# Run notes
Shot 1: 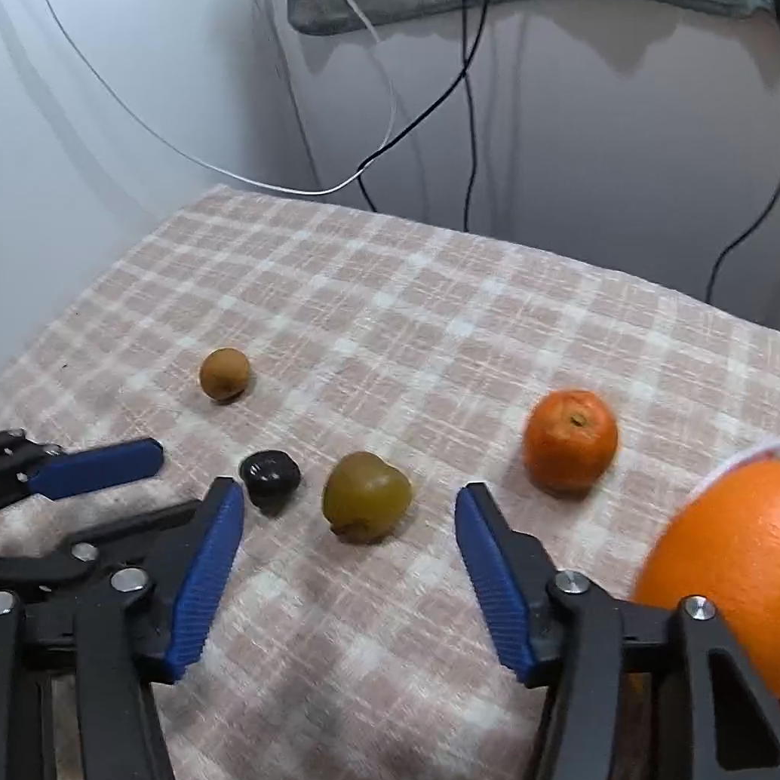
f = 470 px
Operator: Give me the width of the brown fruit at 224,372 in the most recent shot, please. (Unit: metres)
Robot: approximately 0.029 m
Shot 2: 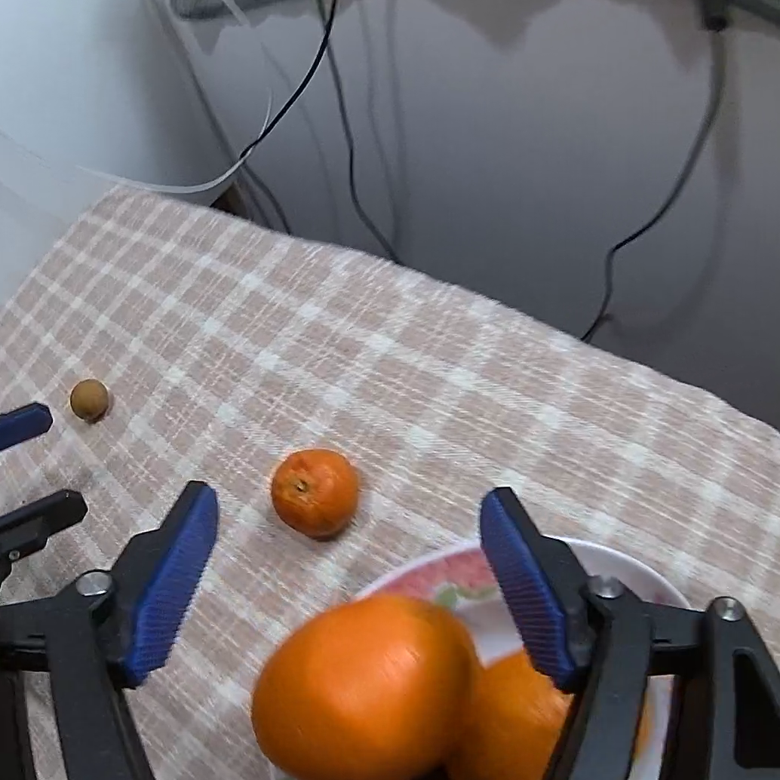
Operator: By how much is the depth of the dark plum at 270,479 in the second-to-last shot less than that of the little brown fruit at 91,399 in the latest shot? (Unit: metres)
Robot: 0.076 m
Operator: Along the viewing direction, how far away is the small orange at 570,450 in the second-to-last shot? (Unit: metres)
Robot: approximately 0.149 m
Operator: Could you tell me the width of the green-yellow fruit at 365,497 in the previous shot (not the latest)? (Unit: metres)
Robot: approximately 0.032 m
